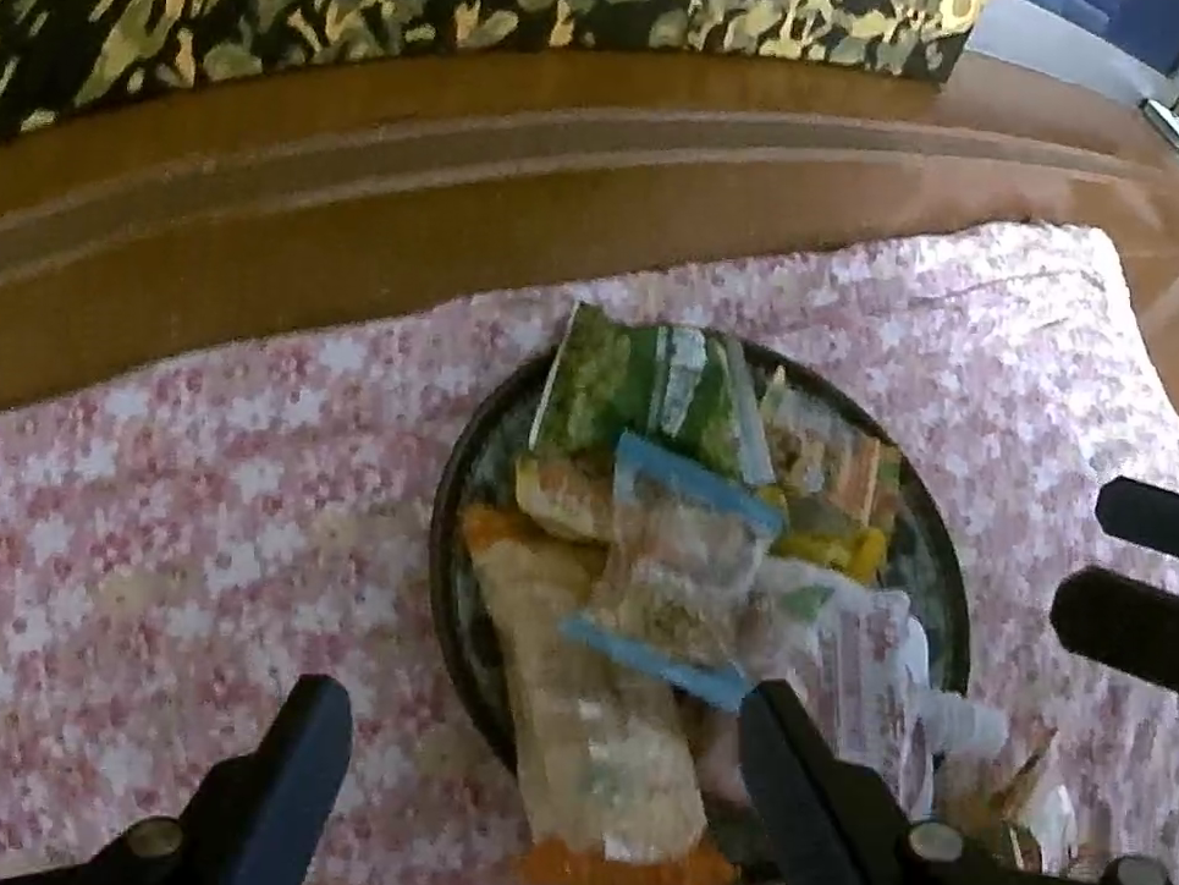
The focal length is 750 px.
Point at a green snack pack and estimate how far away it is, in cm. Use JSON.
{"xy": [676, 386], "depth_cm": 20.1}
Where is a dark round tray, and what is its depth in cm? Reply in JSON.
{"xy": [479, 470], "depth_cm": 20.7}
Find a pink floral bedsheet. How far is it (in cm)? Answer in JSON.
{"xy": [4, 641], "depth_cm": 15.9}
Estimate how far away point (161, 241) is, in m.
0.159
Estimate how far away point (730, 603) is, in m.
0.181
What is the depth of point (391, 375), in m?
0.210
